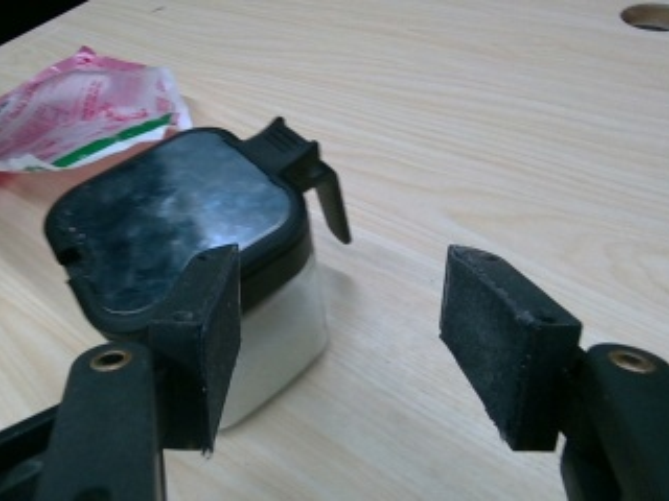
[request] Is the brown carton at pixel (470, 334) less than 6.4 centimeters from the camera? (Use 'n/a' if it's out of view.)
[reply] n/a
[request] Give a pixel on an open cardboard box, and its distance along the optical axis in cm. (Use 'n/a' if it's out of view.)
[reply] n/a
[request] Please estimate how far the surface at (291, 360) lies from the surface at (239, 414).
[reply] 2.9 centimeters
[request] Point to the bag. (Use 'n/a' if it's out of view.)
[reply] (51, 111)
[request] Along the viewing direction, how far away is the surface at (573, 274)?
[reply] 22.1 centimeters
